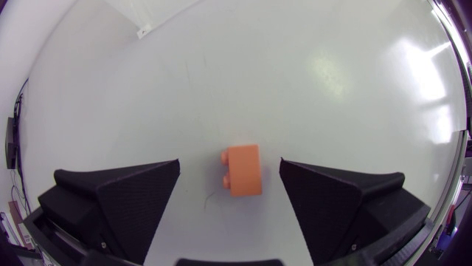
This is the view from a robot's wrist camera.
Query: Tell me if the orange duplo brick would slide into a 3 centimeters opening without touching the sides. Answer yes or no.
Result: yes
Query: How long is the orange duplo brick at its longest point (centimeters)? Digits only.
Result: 3.1
Query: In this picture, how far from the camera is the orange duplo brick (centimeters)? Digits only.
Result: 9.8
